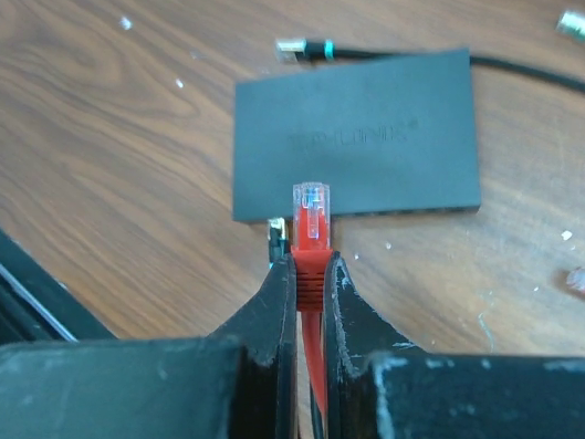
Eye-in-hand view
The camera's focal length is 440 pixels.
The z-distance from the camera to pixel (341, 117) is two hundred seventy-nine millimetres.
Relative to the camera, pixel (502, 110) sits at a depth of two hundred sixty-nine millimetres.
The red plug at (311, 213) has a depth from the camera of one hundred thirty-eight millimetres.
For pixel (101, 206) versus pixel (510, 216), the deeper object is pixel (101, 206).
